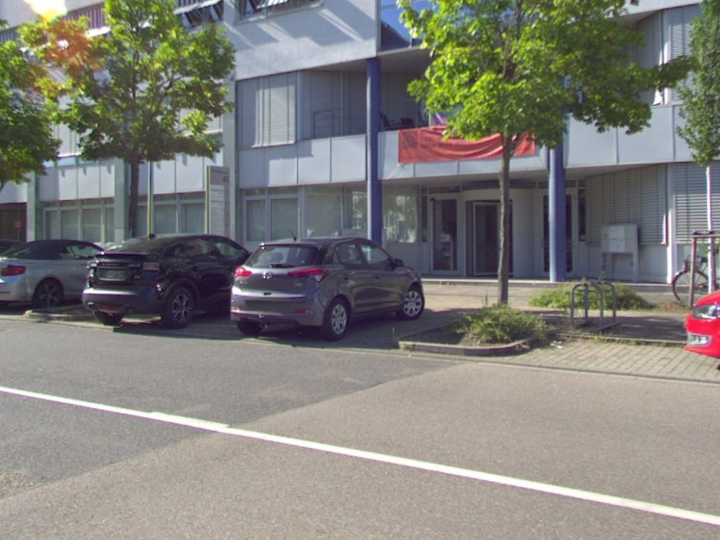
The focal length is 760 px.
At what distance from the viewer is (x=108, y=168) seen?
28180mm

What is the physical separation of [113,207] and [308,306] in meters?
19.9

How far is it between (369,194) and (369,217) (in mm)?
2532

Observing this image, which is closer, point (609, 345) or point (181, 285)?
point (609, 345)

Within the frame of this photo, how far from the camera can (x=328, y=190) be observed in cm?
2413

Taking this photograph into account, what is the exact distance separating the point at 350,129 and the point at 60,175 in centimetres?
1294

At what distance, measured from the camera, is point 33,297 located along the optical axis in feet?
49.8

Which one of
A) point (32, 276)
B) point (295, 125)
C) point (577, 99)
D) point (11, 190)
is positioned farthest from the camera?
point (11, 190)

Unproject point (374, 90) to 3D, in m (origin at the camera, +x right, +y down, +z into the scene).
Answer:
(0.41, -5.07, 21.91)

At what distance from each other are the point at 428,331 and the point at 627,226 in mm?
9745

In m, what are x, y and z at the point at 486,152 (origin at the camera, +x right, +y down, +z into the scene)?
(3.34, -3.02, 20.15)

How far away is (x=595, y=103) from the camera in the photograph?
11420mm

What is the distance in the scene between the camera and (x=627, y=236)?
1923 cm

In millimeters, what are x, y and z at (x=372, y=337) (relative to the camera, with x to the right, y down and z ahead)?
(187, 968, 11451)

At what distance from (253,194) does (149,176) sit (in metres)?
4.50

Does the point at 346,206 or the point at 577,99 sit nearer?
the point at 577,99

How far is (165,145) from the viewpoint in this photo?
15679 mm

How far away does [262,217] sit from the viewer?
81.9 feet

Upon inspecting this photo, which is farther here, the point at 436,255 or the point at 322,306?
the point at 436,255

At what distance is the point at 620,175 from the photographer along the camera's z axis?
20.0m

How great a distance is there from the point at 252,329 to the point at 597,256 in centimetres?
1269

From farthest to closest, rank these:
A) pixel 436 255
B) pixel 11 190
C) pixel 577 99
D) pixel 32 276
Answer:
pixel 11 190 → pixel 436 255 → pixel 32 276 → pixel 577 99

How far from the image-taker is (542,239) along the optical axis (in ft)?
73.7
